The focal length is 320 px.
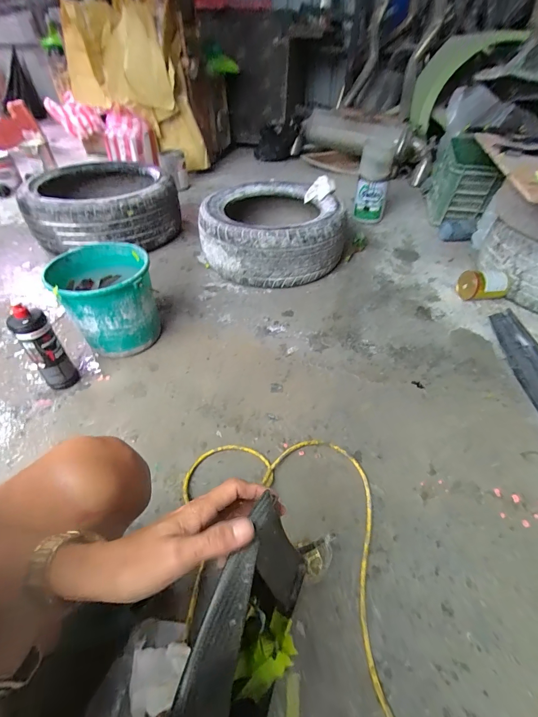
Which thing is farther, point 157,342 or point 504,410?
point 157,342

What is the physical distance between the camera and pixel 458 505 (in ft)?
2.260

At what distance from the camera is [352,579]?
600mm

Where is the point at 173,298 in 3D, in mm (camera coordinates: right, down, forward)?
(-379, -240, 1269)

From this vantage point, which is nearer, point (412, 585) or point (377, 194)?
point (412, 585)

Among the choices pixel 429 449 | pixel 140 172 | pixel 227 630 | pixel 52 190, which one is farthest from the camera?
pixel 52 190

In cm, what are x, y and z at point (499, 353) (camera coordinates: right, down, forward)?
(74.1, -1.5, 102.7)

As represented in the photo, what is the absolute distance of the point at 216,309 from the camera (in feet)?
4.028

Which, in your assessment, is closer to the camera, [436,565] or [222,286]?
[436,565]

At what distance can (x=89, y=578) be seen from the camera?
227mm

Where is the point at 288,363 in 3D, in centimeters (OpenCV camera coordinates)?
(6.2, 1.5, 101.2)

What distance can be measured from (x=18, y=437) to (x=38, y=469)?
26.05 inches

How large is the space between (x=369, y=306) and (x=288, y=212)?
2.391ft

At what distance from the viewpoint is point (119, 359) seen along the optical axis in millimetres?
1031

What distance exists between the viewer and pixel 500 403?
0.896 m

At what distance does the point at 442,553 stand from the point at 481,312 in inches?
36.79

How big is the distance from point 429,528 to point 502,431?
0.363 m

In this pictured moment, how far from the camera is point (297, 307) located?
1.234 m

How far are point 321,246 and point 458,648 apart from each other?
3.858ft

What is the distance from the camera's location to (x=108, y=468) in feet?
1.019

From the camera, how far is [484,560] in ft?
2.054

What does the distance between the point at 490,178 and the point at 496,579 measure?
169.3 centimetres

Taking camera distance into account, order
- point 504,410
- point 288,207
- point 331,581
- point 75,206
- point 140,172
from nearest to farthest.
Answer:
point 331,581, point 504,410, point 75,206, point 288,207, point 140,172
